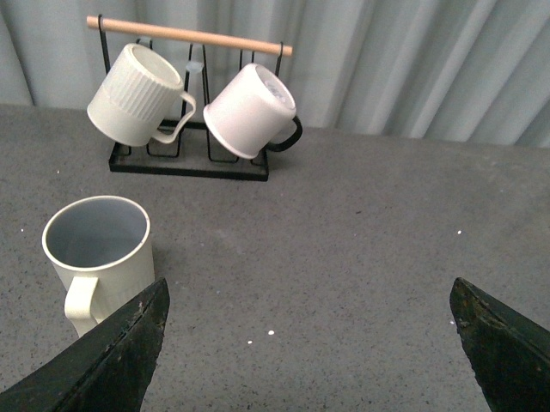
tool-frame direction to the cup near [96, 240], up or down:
down
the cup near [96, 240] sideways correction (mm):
left: 182
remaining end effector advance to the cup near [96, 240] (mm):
194
